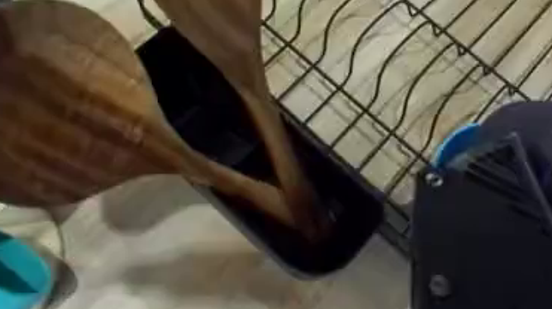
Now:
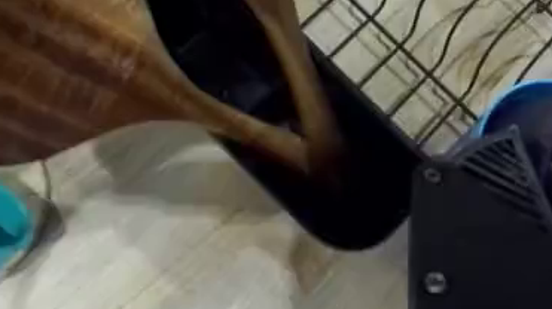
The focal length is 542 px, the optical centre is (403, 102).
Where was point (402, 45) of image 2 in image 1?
[367, 109]
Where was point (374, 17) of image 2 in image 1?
[342, 86]
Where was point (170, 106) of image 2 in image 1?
[170, 162]
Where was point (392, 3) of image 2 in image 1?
[357, 74]
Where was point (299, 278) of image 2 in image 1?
out of view
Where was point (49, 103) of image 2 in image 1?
[81, 161]
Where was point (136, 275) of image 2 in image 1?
out of view
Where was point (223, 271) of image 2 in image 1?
out of view
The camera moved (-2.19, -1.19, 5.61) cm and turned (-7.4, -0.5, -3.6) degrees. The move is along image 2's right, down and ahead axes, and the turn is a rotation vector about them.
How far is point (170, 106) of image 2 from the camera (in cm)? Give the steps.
Same point in image 1: (170, 162)
Lens distortion: small
Without the rotation = (170, 162) rotated by (7.4, 0.5, 3.6) degrees = (175, 77)
Shift in y = 77 - 106 = -29 px
Pixels from centre = 77 - 102 = -25 px
Depth = (focal length * move down - pixels from centre * move ahead) / shift = (542 * (-1.19) - (-25) * 5.61) / (-29) = (-644.98 - (-140.25)) / (-29) = -504.73 / (-29) = 17.4 cm
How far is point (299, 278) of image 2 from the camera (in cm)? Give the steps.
Same point in image 1: out of view, so can't triangulate
Estimated depth ≈ 32.1 cm
